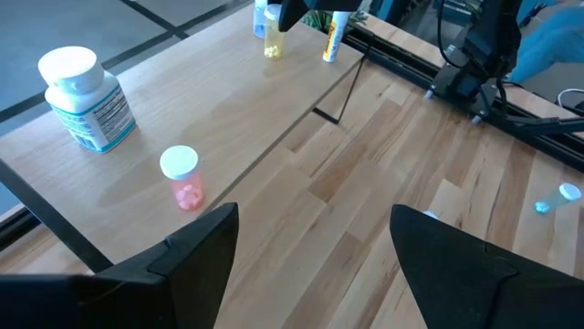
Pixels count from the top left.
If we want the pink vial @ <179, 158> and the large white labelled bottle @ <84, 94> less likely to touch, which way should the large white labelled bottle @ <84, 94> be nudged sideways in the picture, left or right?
left
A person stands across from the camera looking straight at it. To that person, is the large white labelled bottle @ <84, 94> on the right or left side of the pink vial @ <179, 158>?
right
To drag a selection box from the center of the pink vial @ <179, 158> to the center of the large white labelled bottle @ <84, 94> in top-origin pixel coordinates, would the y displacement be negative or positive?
negative
